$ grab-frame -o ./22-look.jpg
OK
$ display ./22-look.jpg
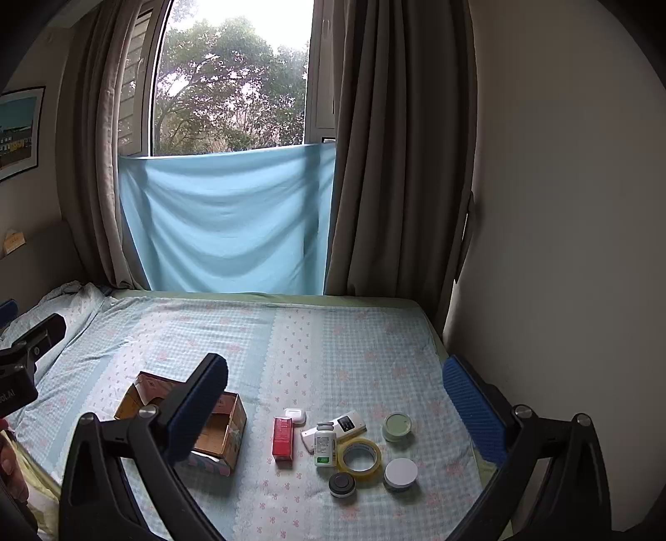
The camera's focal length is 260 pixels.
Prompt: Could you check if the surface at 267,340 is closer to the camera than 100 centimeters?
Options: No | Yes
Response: Yes

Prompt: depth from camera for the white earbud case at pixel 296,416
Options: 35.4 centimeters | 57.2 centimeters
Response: 57.2 centimeters

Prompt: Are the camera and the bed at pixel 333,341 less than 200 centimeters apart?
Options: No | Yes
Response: Yes

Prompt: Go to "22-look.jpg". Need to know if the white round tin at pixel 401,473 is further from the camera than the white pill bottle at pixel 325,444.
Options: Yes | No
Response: No

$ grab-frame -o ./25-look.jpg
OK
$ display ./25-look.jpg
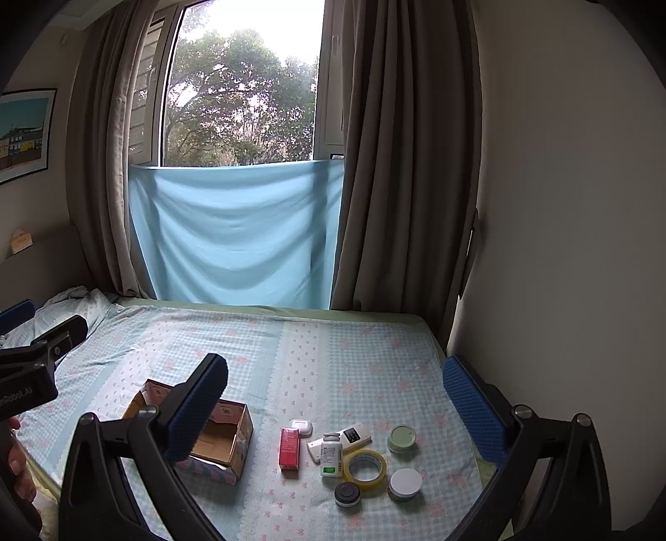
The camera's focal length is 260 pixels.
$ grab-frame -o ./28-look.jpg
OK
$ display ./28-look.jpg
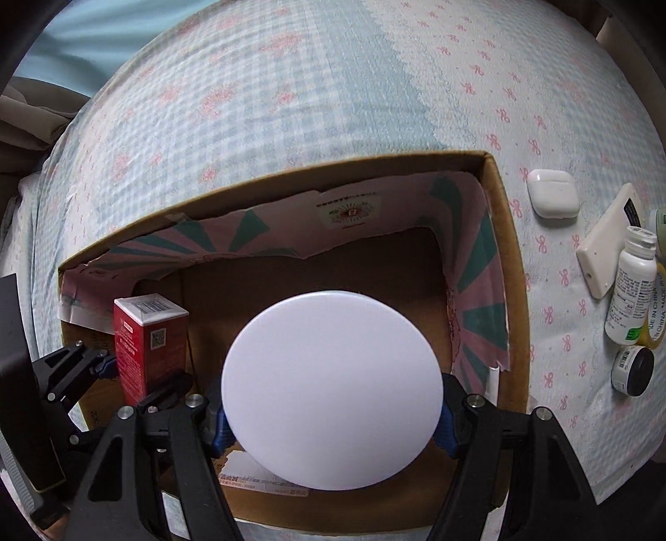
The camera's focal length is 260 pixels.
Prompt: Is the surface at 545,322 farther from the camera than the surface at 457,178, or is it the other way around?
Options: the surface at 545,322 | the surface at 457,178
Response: the surface at 545,322

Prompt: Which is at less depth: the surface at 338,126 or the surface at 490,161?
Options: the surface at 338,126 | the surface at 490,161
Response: the surface at 490,161

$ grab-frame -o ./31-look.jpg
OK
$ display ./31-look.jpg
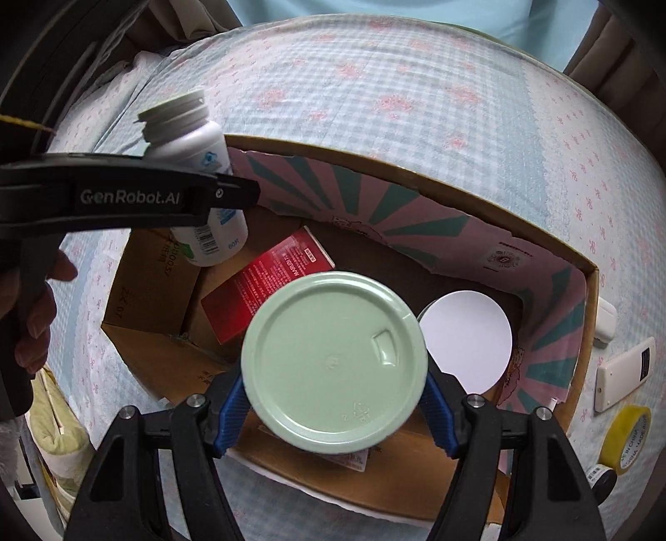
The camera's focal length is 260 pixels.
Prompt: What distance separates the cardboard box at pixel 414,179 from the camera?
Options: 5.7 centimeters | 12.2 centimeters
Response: 12.2 centimeters

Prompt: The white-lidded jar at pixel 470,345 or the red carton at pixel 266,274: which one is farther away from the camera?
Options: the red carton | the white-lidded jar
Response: the red carton

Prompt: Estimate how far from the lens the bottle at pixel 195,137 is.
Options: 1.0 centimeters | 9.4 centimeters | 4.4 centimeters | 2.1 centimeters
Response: 9.4 centimeters

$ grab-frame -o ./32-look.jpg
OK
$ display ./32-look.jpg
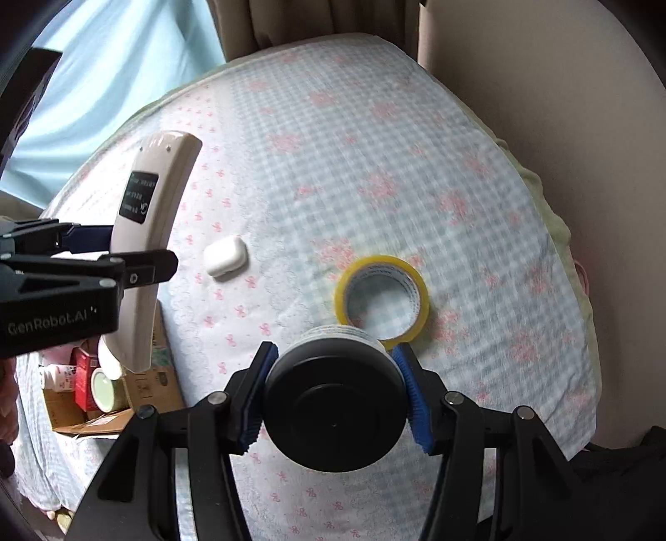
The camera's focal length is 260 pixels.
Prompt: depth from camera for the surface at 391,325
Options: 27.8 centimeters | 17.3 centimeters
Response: 27.8 centimeters

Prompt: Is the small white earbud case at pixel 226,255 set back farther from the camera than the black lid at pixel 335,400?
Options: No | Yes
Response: Yes

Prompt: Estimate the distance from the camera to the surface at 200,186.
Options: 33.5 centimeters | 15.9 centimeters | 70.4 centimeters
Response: 33.5 centimeters

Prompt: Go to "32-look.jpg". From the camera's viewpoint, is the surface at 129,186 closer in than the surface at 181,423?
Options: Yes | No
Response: No

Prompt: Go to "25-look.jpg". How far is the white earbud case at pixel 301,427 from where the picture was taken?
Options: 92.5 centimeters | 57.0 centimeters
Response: 57.0 centimeters

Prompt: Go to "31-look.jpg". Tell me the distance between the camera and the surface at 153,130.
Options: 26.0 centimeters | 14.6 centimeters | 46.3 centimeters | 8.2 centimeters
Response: 8.2 centimeters

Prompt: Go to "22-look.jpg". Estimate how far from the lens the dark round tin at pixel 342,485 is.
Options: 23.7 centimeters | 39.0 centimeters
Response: 39.0 centimeters

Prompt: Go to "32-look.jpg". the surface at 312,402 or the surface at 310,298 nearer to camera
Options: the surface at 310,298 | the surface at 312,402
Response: the surface at 312,402

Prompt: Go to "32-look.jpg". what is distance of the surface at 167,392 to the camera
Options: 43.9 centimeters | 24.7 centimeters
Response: 24.7 centimeters

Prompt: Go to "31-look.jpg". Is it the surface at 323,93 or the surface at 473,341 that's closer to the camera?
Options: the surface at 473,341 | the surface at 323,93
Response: the surface at 473,341

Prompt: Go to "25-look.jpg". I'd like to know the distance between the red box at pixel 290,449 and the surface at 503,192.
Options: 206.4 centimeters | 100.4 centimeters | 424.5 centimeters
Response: 100.4 centimeters

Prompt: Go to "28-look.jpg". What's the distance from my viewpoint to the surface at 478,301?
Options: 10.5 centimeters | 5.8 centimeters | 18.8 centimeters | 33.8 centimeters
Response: 10.5 centimeters

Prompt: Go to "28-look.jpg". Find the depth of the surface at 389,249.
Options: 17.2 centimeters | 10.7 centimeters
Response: 17.2 centimeters

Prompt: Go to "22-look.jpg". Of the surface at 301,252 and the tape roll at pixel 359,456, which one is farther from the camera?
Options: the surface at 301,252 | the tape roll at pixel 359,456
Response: the surface at 301,252

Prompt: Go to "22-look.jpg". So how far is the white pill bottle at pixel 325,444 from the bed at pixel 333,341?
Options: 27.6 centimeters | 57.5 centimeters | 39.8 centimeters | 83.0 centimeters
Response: 39.8 centimeters

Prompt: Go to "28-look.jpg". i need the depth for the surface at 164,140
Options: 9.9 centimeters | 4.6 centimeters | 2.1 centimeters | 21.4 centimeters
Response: 21.4 centimeters

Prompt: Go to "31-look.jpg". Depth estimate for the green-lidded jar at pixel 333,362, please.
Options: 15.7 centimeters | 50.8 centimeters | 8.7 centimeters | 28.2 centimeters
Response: 8.7 centimeters

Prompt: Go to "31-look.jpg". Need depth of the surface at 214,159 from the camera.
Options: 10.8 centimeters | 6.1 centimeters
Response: 10.8 centimeters

